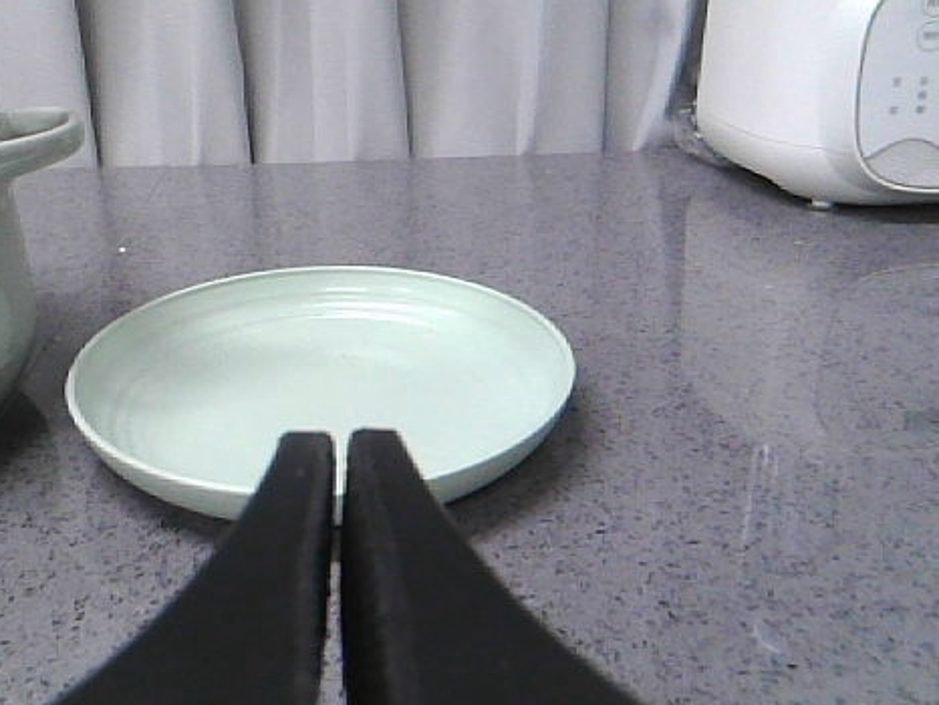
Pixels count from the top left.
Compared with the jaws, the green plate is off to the left.
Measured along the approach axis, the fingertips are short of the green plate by 29.5 centimetres.
